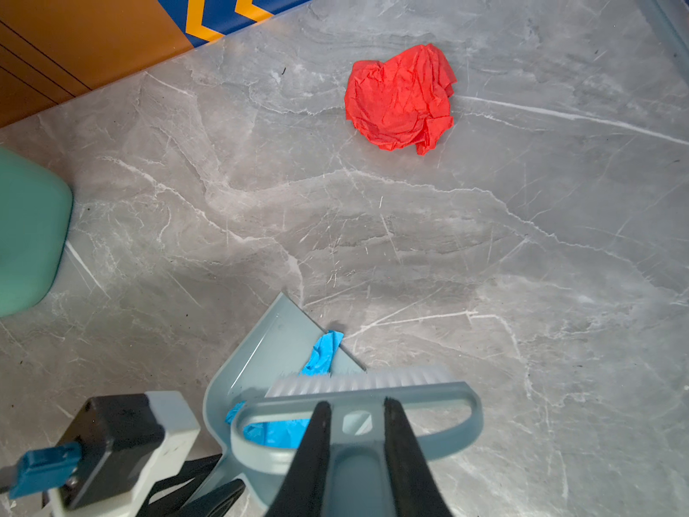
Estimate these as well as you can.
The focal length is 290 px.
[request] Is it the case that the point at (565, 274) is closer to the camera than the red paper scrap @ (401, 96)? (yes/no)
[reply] yes
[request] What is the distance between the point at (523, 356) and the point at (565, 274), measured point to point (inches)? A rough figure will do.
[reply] around 3 inches
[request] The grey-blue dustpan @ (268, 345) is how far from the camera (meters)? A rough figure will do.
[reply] around 0.28 meters
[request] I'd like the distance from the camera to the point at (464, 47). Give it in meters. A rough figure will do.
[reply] around 0.30 meters
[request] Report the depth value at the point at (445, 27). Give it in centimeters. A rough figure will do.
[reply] around 32 centimeters
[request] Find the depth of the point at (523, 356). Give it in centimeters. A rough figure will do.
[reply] around 22 centimeters
